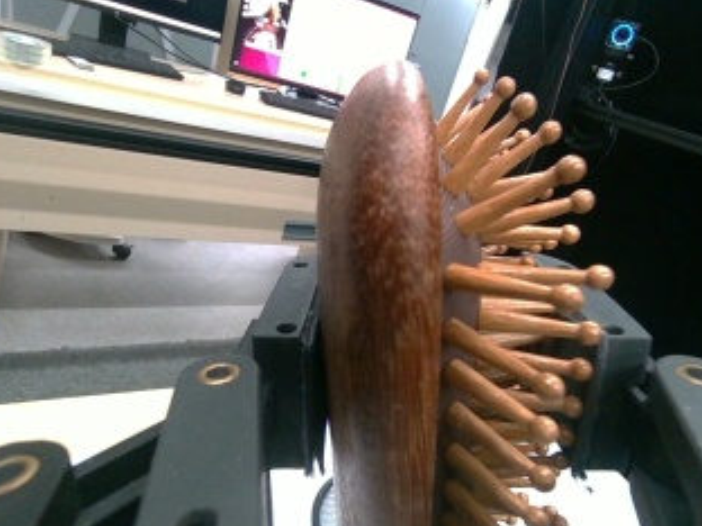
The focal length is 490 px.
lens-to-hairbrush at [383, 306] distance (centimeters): 7
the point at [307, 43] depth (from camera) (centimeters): 164
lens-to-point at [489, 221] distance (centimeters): 9
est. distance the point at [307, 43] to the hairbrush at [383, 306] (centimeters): 175
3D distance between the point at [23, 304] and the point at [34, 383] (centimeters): 36
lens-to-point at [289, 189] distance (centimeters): 154
